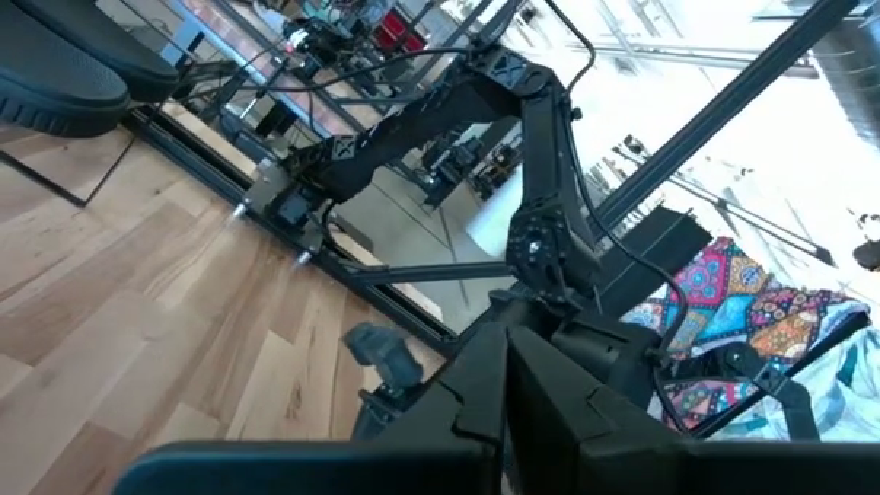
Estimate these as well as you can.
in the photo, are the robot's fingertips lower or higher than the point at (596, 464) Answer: higher
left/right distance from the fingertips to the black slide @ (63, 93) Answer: 21.4 centimeters to the left
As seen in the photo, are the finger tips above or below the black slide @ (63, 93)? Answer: below
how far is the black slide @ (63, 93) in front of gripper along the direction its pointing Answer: about 15.2 centimeters
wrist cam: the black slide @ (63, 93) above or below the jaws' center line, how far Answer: 5.7 centimeters up
